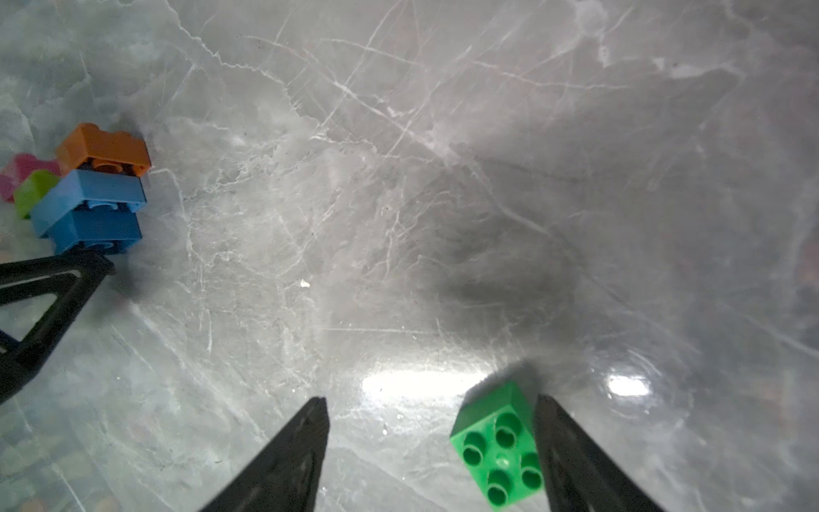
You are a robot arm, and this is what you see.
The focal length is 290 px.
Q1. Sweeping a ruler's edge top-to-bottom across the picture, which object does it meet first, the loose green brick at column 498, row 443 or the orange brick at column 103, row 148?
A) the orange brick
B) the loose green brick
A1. A

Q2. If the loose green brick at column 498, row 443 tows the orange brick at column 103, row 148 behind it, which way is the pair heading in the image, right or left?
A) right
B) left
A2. A

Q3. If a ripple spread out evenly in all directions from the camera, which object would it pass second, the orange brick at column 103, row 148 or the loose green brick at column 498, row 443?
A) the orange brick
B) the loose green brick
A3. A

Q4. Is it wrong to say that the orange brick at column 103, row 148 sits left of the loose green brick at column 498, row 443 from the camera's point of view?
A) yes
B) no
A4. B

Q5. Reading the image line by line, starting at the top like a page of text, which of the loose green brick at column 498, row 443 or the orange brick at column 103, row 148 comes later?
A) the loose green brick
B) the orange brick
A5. A

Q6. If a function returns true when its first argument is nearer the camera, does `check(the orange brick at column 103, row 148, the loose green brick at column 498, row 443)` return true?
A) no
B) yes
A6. A

